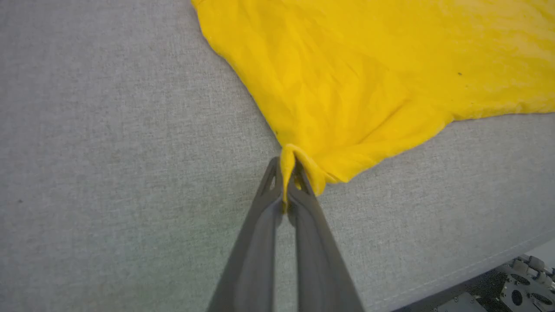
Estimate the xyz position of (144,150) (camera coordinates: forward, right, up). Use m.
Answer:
(0.132, -0.083, -0.001)

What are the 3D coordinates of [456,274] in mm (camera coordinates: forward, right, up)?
(148, 131, -92)

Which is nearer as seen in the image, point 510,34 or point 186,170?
point 186,170

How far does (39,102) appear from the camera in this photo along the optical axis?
131 mm

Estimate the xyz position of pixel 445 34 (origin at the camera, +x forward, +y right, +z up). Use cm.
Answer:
(19.2, 15.7, 10.7)

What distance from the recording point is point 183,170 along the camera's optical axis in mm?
134

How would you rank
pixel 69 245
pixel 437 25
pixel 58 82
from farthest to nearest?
pixel 437 25, pixel 58 82, pixel 69 245

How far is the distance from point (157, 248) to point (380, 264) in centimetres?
14.4

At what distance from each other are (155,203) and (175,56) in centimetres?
10.3

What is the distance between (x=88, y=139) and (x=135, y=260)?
0.259ft

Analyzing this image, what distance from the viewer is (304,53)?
0.16 m

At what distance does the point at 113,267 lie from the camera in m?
0.12

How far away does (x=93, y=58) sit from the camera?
143mm

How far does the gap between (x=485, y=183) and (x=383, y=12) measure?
0.17m

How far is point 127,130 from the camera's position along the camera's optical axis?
5.23 inches

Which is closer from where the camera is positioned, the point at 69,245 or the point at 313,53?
the point at 69,245

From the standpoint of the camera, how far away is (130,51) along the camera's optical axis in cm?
14.8

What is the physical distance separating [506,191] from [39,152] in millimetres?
344

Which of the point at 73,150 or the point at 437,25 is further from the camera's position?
the point at 437,25

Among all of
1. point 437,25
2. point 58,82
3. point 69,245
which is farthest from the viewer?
point 437,25

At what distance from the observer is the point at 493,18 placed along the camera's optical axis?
0.681 ft

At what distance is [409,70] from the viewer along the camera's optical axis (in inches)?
6.83

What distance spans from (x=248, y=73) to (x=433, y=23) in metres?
0.18
